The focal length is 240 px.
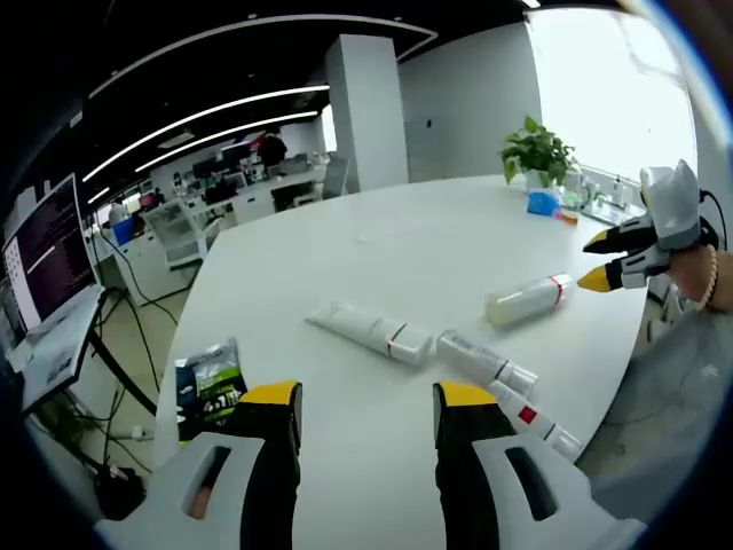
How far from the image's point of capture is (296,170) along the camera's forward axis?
3.17 meters

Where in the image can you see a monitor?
(52, 246)

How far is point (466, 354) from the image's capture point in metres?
0.23

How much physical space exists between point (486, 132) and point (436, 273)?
2817mm

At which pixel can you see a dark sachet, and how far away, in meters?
[210, 384], 0.243 meters

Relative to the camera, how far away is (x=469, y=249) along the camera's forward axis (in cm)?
49.4

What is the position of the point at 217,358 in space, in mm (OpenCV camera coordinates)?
(-221, 119, 284)

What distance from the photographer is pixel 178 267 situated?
1.50 metres

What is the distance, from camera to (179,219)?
1.34m

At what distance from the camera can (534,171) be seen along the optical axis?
82.5cm

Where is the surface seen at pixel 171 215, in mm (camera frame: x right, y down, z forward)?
(-1464, -435, 1297)

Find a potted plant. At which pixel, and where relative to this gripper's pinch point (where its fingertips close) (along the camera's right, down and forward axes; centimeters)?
(538, 149), offset (71.5, -58.4, 62.2)

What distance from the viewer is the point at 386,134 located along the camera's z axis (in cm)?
269.4

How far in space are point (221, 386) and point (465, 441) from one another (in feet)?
0.97

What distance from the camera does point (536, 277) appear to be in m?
0.37

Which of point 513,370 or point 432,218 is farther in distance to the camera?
point 432,218

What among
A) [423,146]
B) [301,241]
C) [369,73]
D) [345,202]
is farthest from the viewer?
[423,146]

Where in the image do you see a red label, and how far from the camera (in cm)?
(529, 418), 14.8 cm

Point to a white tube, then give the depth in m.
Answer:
(369, 331), 0.284 m

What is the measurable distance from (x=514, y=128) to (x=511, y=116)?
153mm

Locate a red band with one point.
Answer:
[557, 289]

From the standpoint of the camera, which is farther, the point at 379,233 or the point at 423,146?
the point at 423,146

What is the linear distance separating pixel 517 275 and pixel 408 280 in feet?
0.67
